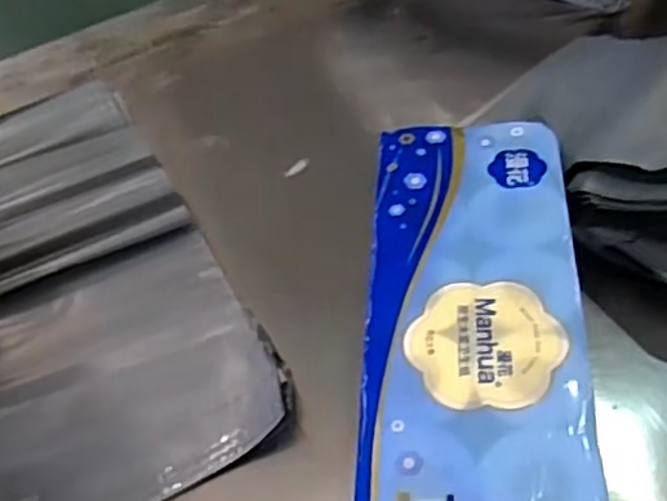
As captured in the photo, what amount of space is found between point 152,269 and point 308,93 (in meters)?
0.583

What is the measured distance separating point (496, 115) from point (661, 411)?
48.1cm

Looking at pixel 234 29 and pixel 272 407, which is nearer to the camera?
pixel 272 407

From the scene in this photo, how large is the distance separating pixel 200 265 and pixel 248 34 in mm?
554

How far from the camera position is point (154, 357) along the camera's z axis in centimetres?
85.8

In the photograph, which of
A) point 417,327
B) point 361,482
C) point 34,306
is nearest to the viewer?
point 361,482

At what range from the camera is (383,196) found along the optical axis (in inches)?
33.80

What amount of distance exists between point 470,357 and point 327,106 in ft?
2.872

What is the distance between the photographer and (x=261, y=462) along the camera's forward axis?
0.770 meters

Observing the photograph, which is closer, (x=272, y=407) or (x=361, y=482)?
(x=361, y=482)

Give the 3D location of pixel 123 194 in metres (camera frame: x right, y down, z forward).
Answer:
(-0.282, -0.074, 1.040)

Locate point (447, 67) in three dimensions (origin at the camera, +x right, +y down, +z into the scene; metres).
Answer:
(0.218, -0.346, 1.464)

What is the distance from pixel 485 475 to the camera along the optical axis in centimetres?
61.8

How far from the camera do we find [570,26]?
1.255 m

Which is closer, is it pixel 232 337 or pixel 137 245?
pixel 232 337

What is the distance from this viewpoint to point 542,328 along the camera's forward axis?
0.706 meters

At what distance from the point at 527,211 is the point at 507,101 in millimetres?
346

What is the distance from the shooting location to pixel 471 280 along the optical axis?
0.757 meters

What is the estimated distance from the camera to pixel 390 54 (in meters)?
1.497

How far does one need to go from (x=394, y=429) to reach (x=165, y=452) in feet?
0.858

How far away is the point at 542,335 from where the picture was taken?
70.1 cm

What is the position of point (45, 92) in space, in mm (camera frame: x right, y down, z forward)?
(-469, -256, 1283)

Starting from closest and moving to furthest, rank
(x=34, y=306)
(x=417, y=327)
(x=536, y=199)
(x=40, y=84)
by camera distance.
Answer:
1. (x=417, y=327)
2. (x=536, y=199)
3. (x=34, y=306)
4. (x=40, y=84)
